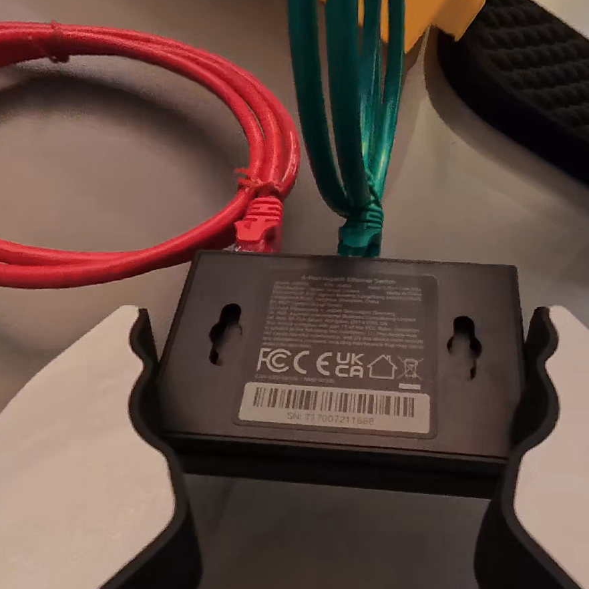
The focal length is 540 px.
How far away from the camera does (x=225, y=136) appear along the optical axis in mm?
243

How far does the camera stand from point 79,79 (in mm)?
229

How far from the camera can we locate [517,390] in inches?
4.22

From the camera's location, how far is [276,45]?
28.2 cm

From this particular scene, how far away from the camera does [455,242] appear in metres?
0.264

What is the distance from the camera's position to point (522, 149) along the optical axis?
1.060 ft

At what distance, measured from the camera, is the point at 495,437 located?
101 millimetres
